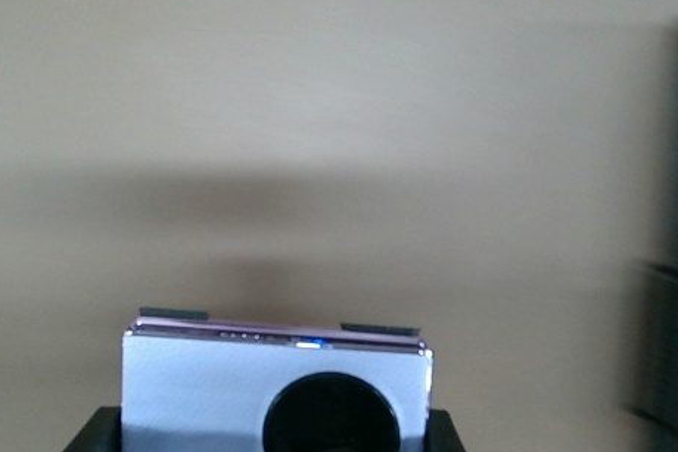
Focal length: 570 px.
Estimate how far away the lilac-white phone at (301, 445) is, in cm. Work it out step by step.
Physical span ≈ 7.2 cm
Endpoints: (122, 443), (422, 448)
Span in pixels = sqrt((422 - 122)^2 + (448 - 443)^2) = 300 px
Depth = focal length * physical span / span in pixels = 570 * 7.2 / 300 = 13.7 cm
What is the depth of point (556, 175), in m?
0.320
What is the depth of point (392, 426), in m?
0.133
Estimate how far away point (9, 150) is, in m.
0.305
